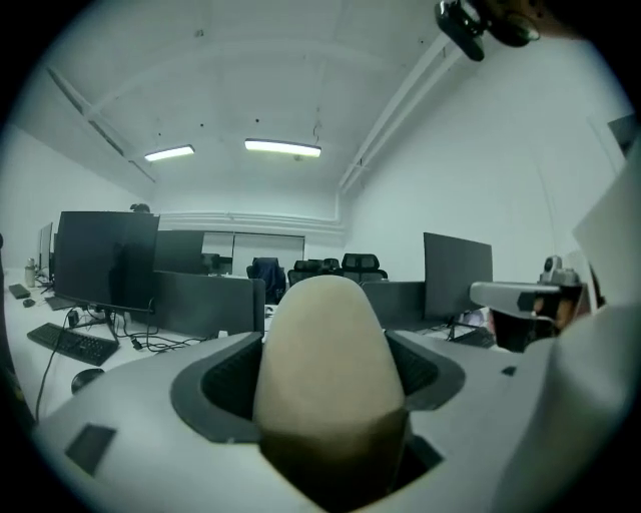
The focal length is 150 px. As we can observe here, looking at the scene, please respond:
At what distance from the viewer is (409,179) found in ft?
5.36

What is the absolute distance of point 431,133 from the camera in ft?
3.94

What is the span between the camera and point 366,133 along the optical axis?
2115 mm

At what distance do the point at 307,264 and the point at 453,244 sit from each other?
1.94 metres

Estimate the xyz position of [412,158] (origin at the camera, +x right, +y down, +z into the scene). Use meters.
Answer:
(1.141, -1.237, 1.551)

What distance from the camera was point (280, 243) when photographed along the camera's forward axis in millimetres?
3543

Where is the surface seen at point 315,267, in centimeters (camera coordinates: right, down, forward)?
(-9.3, 16.8, 236.4)

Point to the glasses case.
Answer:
[330, 381]

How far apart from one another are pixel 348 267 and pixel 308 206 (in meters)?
2.43

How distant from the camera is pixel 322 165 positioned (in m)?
3.00

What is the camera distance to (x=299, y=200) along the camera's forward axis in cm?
337.9

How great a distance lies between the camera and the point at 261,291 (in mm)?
535

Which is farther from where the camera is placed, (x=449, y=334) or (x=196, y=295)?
(x=449, y=334)

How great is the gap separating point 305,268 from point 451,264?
1.93 meters

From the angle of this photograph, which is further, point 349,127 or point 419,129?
point 349,127

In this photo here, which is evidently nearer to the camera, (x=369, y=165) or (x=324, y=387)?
(x=324, y=387)

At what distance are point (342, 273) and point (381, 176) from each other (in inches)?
73.37

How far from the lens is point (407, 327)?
2.019 feet
